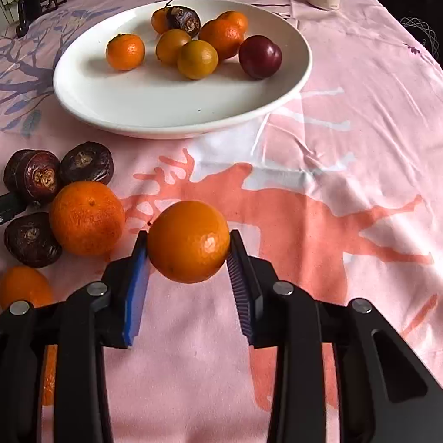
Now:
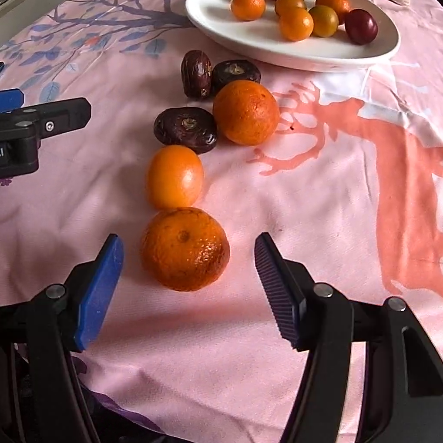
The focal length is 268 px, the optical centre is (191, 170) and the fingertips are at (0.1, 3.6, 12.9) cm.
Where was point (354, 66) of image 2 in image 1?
[234, 125]
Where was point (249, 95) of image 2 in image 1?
[71, 210]
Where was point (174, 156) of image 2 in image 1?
[10, 283]
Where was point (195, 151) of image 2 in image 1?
[36, 266]
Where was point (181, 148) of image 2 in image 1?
[20, 269]
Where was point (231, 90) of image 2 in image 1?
[56, 203]
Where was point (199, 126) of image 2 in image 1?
[40, 237]
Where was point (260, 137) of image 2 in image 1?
[95, 251]
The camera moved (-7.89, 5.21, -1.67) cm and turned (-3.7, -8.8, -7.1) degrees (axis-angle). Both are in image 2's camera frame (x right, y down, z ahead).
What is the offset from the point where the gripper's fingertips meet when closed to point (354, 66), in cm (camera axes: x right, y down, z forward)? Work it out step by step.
In image 1: (234, 125)
Lens distortion: too large to triangulate
Depth ≈ 18.5 cm
Right of the camera ≈ 14.0 cm
Down from the camera ≈ -8.9 cm
From the fingertips = (right, down, depth) - fingertips = (14.0, -8.9, 18.5) - (0.1, 3.6, 12.9) = (13.9, -12.5, 5.6) cm
Would the fingertips close on that exact spot? no
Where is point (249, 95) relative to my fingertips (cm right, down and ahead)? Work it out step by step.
In image 1: (71, 210)
Lens distortion: noticeable, but triangulation still works here
Corrected for the turn = (71, 210) rotated by (3.7, 8.8, 7.1) degrees = (115, 179)
Shift in x = 115 - 249 = -134 px
Pixels from centre = 115 - 191 = -76 px
Depth = (focal length * move right - pixels from centre * move ahead) / shift = (268 * (-7.89) - (-76) * (-1.67)) / (-134) = (-2114.52 - 126.92) / (-134) = -2241.44 / (-134) = 16.7 cm
Right of the camera ≈ 3.8 cm
Down from the camera ≈ -4.9 cm
From the fingertips = (right, down, depth) - fingertips = (3.8, -4.9, 16.7) - (0.1, 3.6, 12.9) = (3.7, -8.5, 3.8) cm
Would the fingertips close on that exact spot? no
